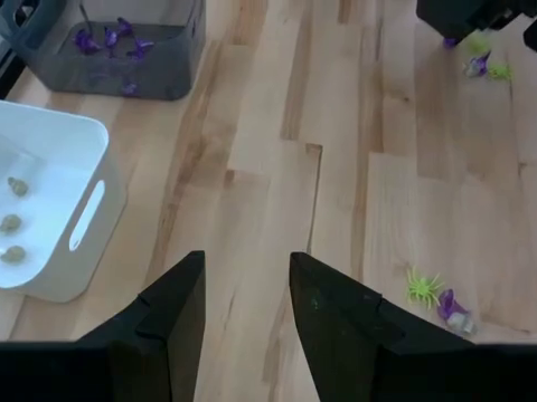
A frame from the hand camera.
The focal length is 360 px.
**Question:** Robot, how far are your fingertips from the yellow-green spider at (x=422, y=289)?
**Answer:** 23.5 cm

